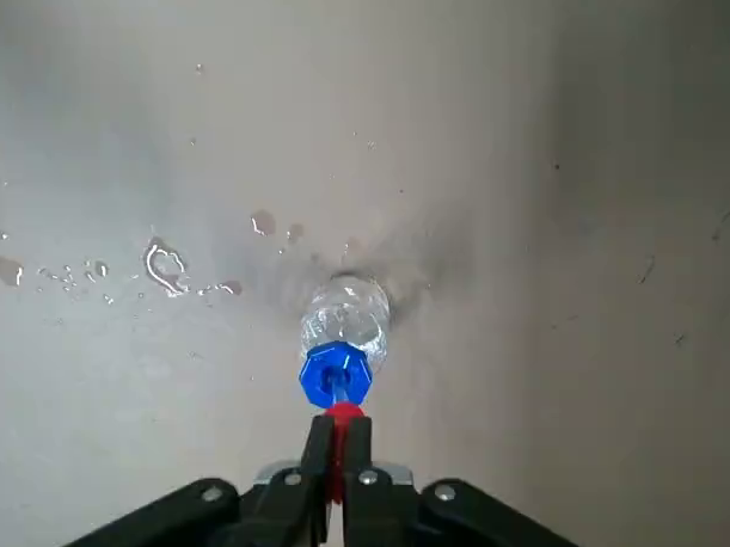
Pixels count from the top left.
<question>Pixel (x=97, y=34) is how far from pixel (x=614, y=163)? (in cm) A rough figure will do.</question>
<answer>34 cm.</answer>
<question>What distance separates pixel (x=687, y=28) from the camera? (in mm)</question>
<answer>276 mm.</answer>
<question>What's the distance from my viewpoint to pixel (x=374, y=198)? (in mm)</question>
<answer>311 mm.</answer>
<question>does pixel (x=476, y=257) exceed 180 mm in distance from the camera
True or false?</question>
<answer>True.</answer>
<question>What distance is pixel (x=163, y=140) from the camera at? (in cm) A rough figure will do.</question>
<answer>31 cm.</answer>
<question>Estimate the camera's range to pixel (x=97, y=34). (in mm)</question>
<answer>294 mm.</answer>
